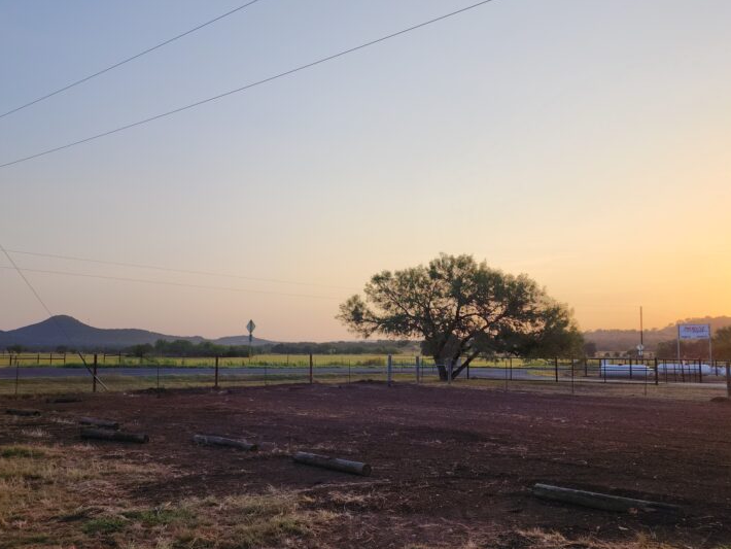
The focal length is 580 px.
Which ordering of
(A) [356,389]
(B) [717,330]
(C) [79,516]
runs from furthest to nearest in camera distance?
1. (B) [717,330]
2. (A) [356,389]
3. (C) [79,516]

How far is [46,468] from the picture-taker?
951 centimetres

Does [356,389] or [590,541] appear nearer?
[590,541]

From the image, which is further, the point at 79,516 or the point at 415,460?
the point at 415,460

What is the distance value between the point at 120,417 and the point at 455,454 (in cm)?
1143

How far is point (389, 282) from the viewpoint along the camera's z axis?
50138 mm

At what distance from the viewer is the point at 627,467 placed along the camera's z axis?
9578mm

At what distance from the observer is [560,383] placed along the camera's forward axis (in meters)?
39.6

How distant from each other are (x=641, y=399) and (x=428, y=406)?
37.4 ft

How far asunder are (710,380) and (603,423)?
36156mm

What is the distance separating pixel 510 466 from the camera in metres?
9.79

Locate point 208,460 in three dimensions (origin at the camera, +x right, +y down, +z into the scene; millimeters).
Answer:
(-2912, 3485, 10556)

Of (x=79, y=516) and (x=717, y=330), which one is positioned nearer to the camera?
(x=79, y=516)

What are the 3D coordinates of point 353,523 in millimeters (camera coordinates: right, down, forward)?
(-136, 2885, 6469)

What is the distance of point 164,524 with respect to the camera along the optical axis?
20.9 feet

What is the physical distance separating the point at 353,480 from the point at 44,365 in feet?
191

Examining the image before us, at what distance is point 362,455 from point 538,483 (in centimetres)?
394

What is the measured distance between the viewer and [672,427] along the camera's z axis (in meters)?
15.3

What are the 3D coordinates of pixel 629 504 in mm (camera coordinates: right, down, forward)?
(3208, 2801, 6756)

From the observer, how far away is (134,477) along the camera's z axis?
29.6 feet

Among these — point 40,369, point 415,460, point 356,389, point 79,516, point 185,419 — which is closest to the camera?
point 79,516

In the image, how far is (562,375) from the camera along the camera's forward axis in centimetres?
5596

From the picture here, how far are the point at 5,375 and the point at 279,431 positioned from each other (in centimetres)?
3403
